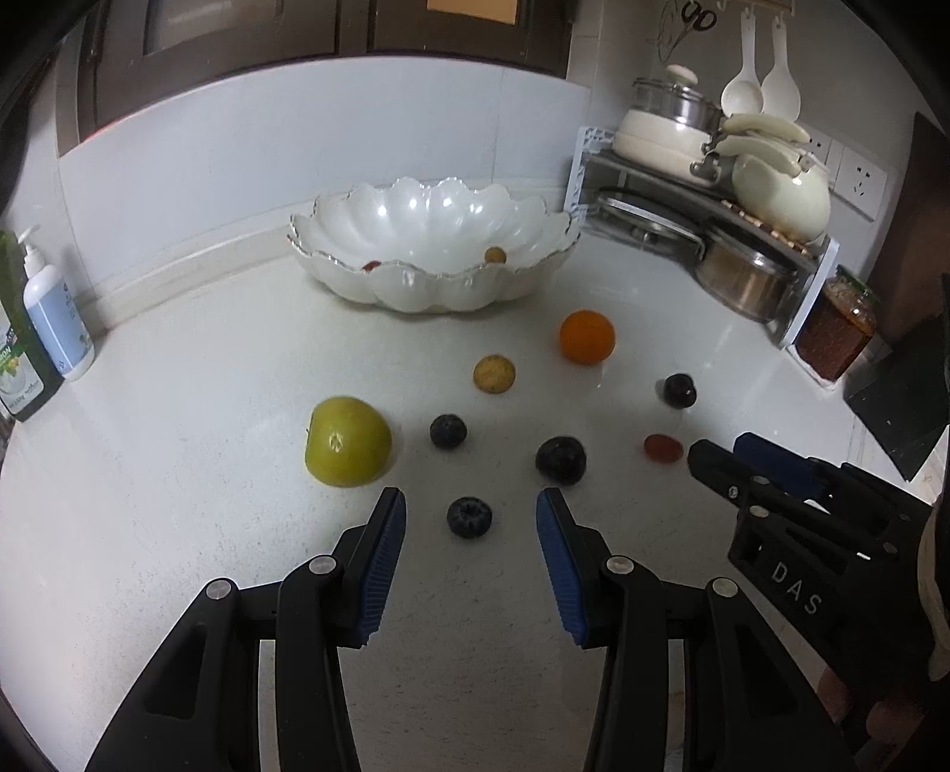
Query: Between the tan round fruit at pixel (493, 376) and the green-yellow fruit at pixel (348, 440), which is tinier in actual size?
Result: the tan round fruit
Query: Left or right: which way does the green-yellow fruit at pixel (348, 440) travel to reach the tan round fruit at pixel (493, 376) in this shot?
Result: right
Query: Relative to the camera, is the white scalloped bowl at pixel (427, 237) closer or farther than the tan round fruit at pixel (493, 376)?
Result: farther
